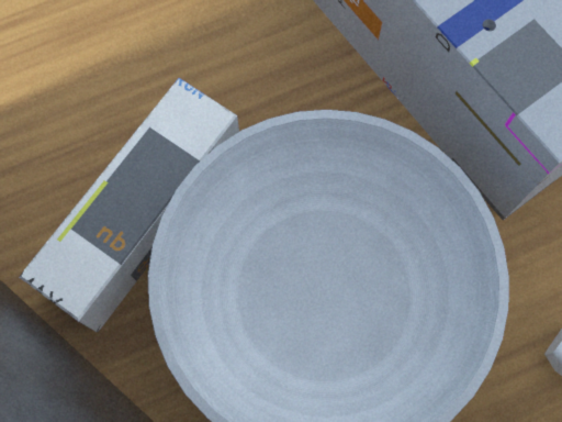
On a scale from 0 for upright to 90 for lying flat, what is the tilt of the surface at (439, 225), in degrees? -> 39
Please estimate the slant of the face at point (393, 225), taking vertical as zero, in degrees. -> 60
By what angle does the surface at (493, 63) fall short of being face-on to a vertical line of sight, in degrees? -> 0
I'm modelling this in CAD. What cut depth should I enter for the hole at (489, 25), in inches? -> 0.2
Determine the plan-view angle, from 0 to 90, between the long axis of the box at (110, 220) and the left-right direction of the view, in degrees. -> 55
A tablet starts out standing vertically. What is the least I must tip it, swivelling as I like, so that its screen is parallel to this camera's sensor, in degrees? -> 74
